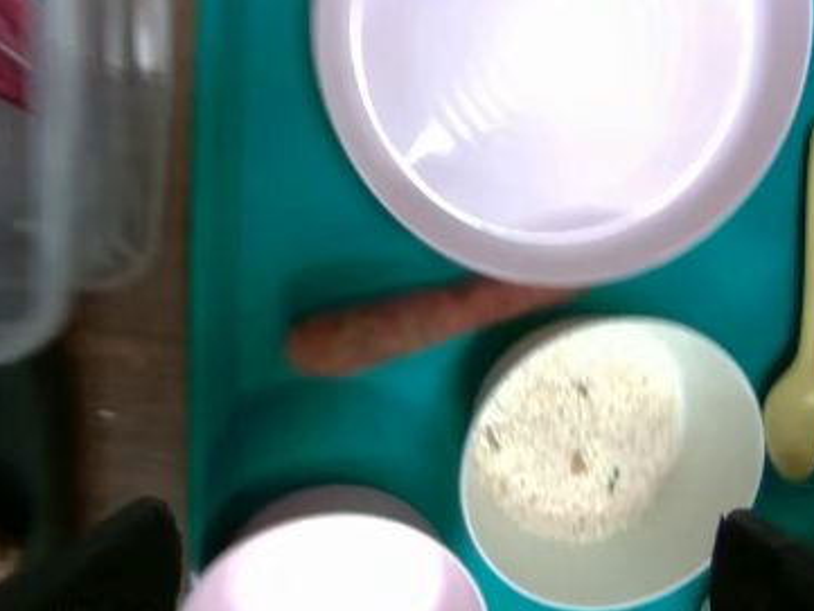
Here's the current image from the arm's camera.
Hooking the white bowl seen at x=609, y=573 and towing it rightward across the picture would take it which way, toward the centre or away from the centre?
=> away from the centre
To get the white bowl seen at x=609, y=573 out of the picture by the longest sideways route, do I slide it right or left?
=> left
